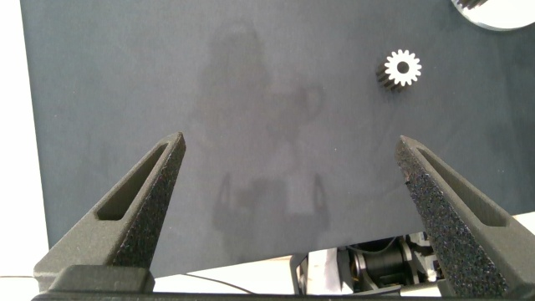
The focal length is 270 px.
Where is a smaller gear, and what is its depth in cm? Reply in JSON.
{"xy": [398, 72], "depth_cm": 31.3}
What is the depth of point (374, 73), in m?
0.34
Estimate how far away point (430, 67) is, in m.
0.34
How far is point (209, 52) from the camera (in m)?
0.34
